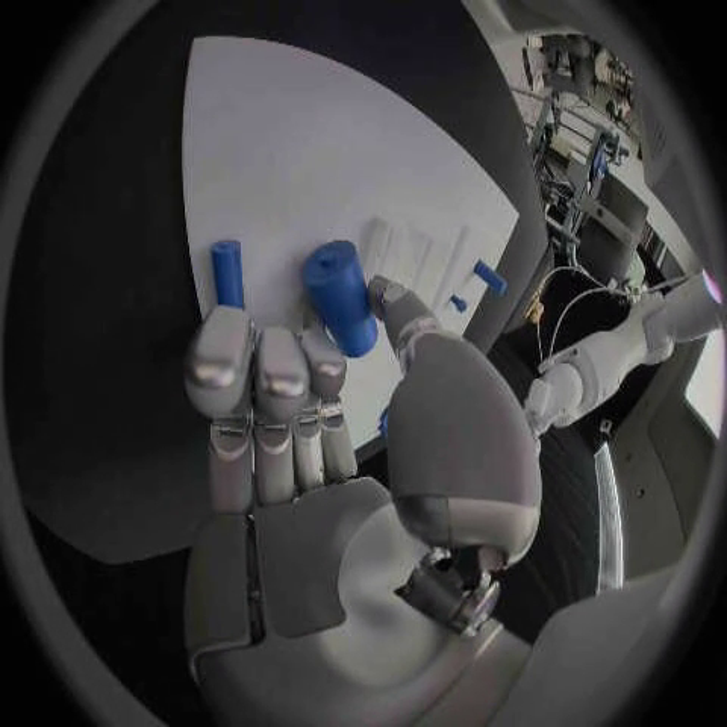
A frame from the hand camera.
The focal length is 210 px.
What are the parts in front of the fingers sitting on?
They're on a flat, pale board or sheet over a dark surface.

the depth at point (373, 188)? No need to be exact.
Measured from the camera, point (373, 188) is 11 cm away.

Seen from the camera, which is farther off, point (188, 221) or the stubby blue plastic cylinder at (340, 293)?
Ranking point (188, 221) and the stubby blue plastic cylinder at (340, 293) by depth, the farther comes out as the stubby blue plastic cylinder at (340, 293).

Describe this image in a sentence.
A grey robotic hand, seen from its wrist camera, reaches over a board holding several blue cylindrical parts, with lab equipment in the background.

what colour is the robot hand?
Mostly grey

Based on this photo, what's the distance between point (400, 227) and the stubby blue plastic cylinder at (340, 293)? No need to be exact.
The vector from point (400, 227) to the stubby blue plastic cylinder at (340, 293) has a length of 7 cm.

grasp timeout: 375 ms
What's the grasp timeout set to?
The grasp timeout is set to 375 ms.

